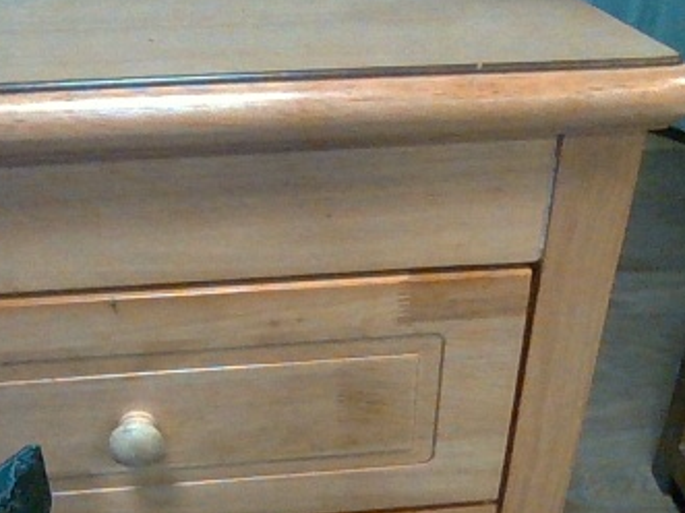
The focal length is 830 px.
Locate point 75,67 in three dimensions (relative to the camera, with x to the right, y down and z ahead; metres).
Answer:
(-0.104, -0.074, 0.318)

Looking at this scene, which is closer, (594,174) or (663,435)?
(594,174)

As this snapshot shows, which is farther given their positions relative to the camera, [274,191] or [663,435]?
[663,435]

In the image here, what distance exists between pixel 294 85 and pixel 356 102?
24 mm

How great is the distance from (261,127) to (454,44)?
0.320ft

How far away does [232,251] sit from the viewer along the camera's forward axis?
1.133 feet

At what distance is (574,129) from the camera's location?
0.335 meters

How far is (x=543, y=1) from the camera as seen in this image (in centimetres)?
42.6

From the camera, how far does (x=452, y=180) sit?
0.345m

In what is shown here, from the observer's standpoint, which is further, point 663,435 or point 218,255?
point 663,435

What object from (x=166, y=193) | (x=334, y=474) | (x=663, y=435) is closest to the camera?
(x=166, y=193)

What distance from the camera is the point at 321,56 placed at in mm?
332

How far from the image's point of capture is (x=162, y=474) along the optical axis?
1.322 feet

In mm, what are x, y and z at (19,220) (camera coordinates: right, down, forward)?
(-129, -15, 323)

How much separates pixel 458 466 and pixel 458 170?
0.551 ft

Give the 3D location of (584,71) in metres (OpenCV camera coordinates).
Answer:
(0.095, -0.073, 0.330)

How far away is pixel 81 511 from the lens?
1.340 feet

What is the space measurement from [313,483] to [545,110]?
21.8cm

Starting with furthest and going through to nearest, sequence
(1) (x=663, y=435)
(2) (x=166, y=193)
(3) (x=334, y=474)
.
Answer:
(1) (x=663, y=435)
(3) (x=334, y=474)
(2) (x=166, y=193)

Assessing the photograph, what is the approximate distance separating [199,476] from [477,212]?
0.623 ft

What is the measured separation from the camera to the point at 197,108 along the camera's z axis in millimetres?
302

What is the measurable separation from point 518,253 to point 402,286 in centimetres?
5.3

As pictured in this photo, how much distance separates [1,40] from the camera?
0.356m
